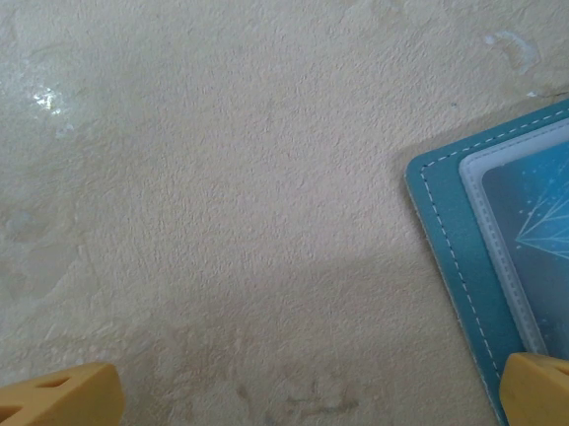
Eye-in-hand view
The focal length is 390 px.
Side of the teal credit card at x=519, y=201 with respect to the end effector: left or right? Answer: right
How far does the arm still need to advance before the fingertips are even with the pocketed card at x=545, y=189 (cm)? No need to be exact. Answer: 2 centimeters
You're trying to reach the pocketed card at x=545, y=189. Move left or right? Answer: right
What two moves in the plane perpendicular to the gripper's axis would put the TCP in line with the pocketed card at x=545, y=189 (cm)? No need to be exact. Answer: 6 centimeters to the right; 4 centimeters up
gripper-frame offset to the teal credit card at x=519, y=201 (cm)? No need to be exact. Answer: 5 centimeters to the right; 4 centimeters up; 2 centimeters forward
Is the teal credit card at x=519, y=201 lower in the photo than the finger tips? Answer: no
